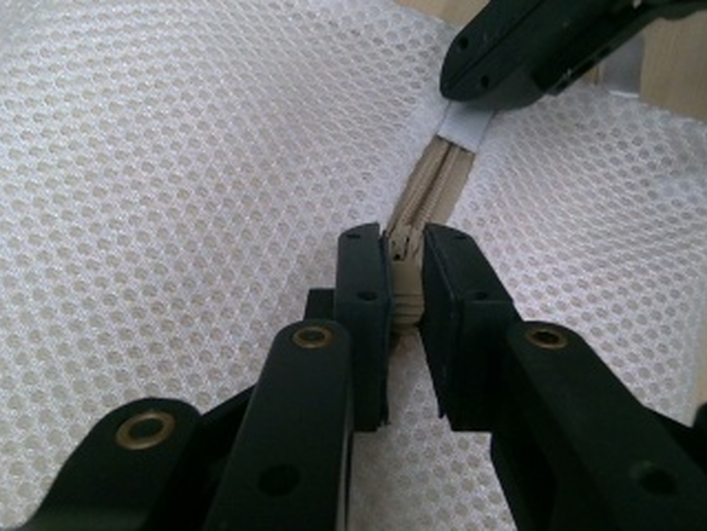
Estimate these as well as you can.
### Where along the depth axis is the spot at (x=615, y=459), counting from the camera in millimetres?
46 mm

### Determine whether the spot at (x=487, y=479) is positioned farther from the camera than the spot at (x=542, y=153). (Y/N)
N

### What's the camera depth reading for the spot at (x=604, y=47) in millimetres?
98 mm

### What's the distance to the spot at (x=133, y=231) from the camera position in millimetres?
115 mm

### how far is it the spot at (x=604, y=47) to the spot at (x=370, y=244)
[millimetres]
65 mm

### please estimate depth for the spot at (x=25, y=507)
[millimetres]
97 mm

### If you measured straight from the spot at (x=487, y=479) to the spot at (x=542, y=153) with a ruler, what would you get in millimetres?
88 mm

